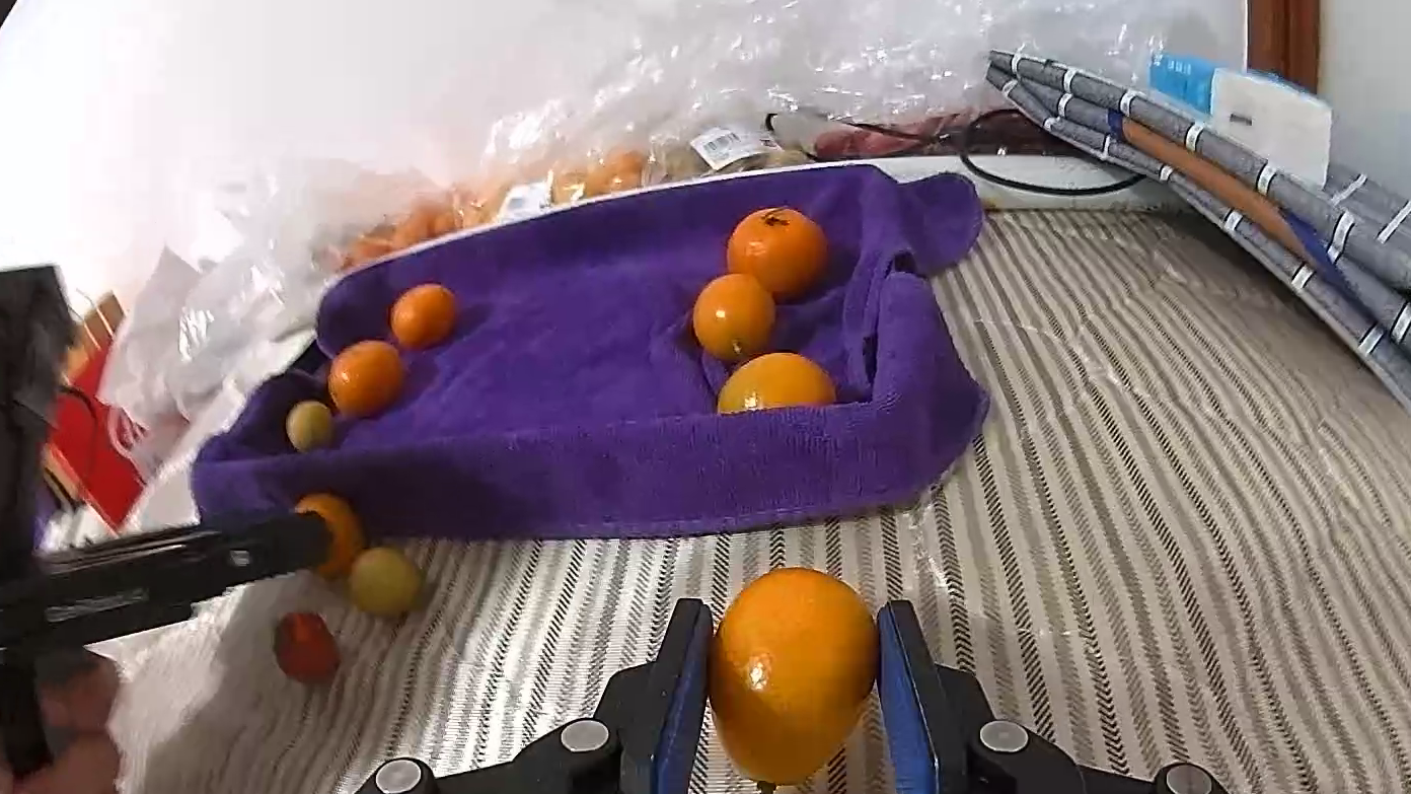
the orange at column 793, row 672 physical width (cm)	3
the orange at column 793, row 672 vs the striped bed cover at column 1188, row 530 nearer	orange
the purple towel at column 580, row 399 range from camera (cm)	24
